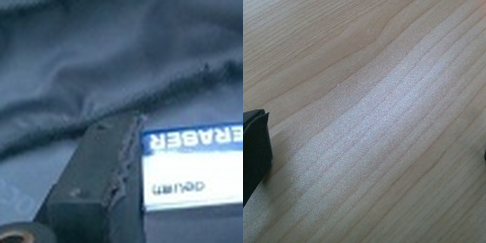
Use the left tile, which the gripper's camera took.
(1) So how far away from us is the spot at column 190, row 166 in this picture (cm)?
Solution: 9.1
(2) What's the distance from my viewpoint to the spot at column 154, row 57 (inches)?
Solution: 6.5
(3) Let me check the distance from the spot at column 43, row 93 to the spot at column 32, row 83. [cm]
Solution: 0.5
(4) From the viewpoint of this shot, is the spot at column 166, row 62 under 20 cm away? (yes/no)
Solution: yes
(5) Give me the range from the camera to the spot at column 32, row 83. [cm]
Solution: 16.6
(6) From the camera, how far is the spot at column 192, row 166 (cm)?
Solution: 9.1
